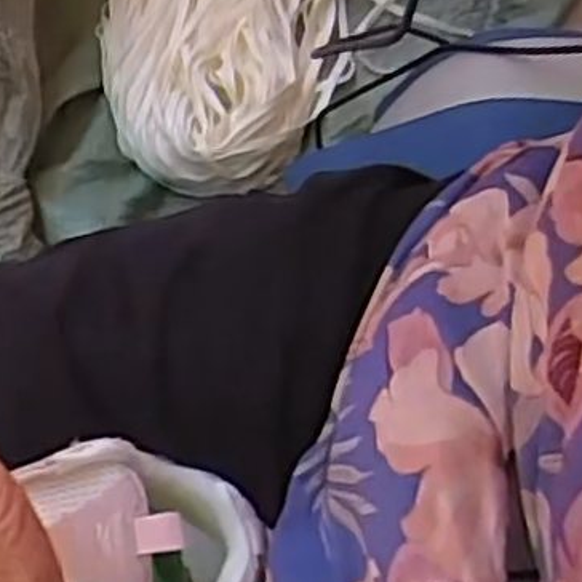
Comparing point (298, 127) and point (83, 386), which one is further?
point (298, 127)

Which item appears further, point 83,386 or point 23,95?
point 23,95

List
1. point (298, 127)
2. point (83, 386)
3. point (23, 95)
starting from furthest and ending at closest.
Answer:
point (298, 127) > point (23, 95) > point (83, 386)

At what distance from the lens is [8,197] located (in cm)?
79.7

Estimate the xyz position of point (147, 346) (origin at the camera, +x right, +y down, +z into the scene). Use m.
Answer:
(-0.070, 0.027, 0.505)

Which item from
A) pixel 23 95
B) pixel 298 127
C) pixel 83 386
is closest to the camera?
pixel 83 386

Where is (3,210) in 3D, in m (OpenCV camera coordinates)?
(-0.226, -0.063, 0.791)

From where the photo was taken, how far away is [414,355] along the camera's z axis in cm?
41.7

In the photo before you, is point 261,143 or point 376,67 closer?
point 261,143

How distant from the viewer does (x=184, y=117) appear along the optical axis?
2.806ft

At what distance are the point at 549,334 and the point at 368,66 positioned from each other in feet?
2.14

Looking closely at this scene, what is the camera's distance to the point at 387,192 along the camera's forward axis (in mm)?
542

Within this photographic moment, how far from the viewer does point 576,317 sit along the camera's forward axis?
316 millimetres

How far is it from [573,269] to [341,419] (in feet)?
0.54

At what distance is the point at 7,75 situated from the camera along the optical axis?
792mm

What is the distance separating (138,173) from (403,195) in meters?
0.39

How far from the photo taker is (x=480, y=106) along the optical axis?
2.175 feet

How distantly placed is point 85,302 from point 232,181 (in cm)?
38.3

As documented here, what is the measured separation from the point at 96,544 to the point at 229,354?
0.11 metres

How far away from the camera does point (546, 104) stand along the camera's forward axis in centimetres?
65.1

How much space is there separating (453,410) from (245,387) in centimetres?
14.2

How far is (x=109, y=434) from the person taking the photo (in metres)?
0.49

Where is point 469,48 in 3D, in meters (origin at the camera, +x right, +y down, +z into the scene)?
(0.115, -0.158, 0.681)
